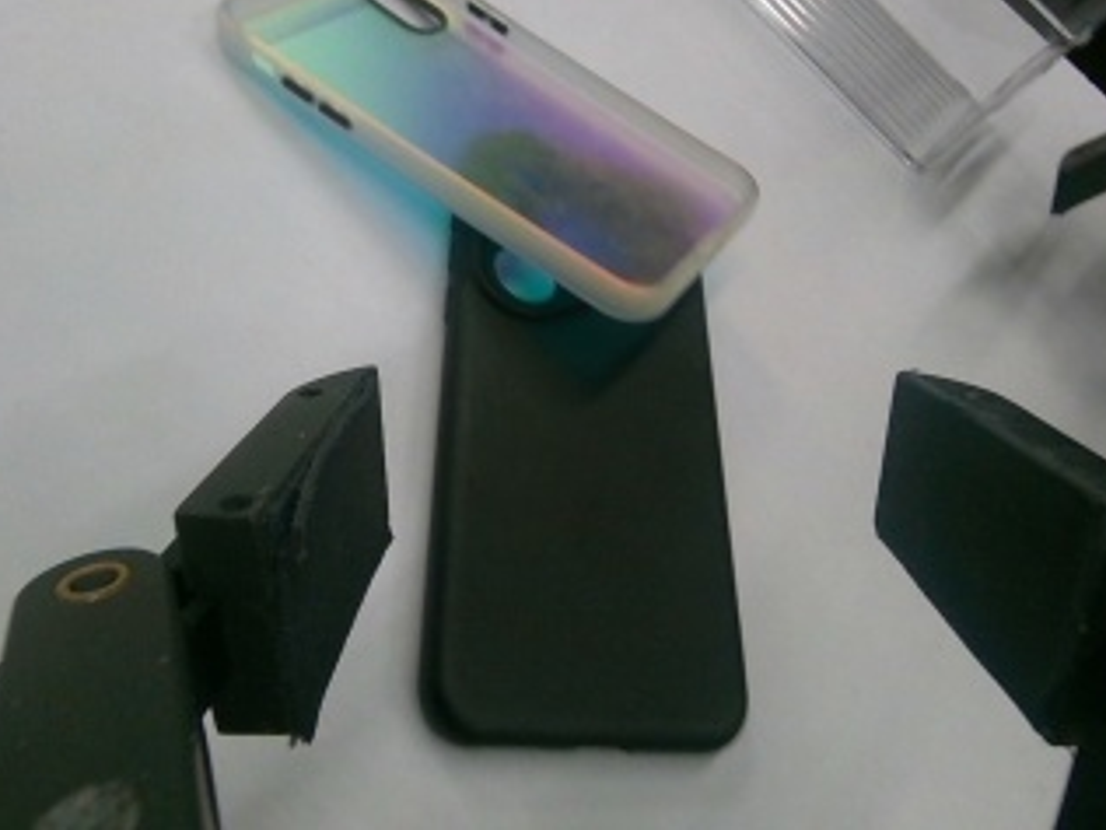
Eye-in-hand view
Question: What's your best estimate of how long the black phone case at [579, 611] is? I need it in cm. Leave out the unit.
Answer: 11

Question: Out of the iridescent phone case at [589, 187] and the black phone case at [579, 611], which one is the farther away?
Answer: iridescent phone case

